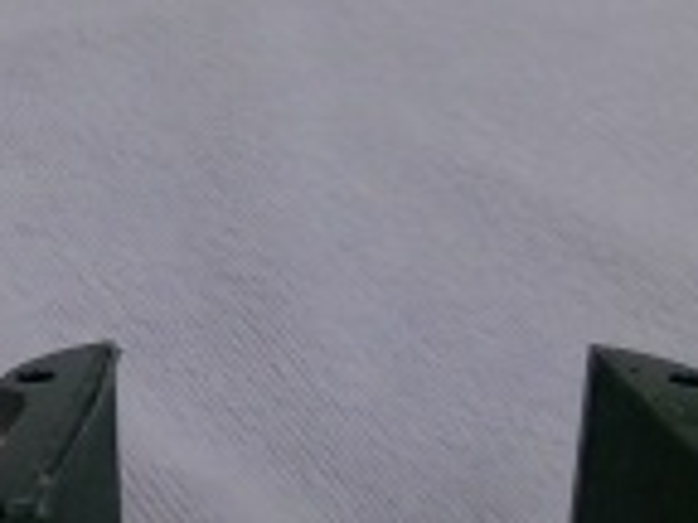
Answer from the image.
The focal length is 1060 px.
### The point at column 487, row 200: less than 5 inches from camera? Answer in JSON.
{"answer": false}

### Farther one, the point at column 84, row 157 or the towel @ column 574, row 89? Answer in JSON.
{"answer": "towel @ column 574, row 89"}

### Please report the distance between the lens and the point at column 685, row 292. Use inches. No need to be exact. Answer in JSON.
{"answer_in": 7}

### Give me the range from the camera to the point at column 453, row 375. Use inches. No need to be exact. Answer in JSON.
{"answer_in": 6}

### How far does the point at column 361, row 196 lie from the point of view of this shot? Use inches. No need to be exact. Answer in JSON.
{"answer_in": 7}

